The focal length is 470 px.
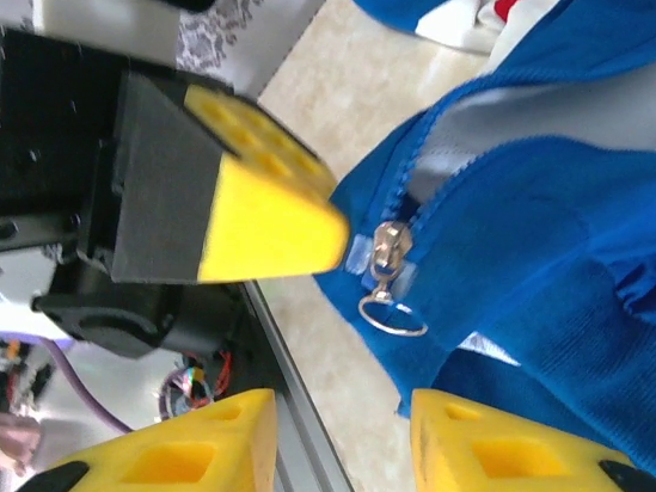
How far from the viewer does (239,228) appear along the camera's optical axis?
0.122m

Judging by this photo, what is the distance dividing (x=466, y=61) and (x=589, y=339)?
0.765ft

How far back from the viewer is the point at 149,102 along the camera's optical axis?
0.408 feet

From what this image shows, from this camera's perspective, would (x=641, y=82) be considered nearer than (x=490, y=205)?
No

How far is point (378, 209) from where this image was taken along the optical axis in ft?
0.409

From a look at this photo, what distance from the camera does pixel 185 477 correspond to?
0.243 feet

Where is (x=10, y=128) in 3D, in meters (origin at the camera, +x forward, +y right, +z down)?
(0.119, -0.080, -0.030)

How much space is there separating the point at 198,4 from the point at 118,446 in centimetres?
13.8

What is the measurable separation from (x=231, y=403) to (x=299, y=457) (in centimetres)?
26.1

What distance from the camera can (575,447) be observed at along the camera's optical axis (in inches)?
2.63

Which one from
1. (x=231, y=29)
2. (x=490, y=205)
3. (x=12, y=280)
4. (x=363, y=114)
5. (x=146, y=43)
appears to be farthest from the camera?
(x=231, y=29)

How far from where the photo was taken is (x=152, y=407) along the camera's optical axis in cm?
48.4

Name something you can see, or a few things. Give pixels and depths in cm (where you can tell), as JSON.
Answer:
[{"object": "pull ring", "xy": [391, 318]}, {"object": "zipper slider", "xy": [385, 252], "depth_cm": 12.2}]

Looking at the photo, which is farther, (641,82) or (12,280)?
(12,280)

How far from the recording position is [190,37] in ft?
1.908

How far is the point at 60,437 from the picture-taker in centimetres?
63.8

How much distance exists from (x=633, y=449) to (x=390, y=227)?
136 millimetres

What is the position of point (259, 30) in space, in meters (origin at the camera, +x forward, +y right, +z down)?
(0.608, -0.089, -0.282)
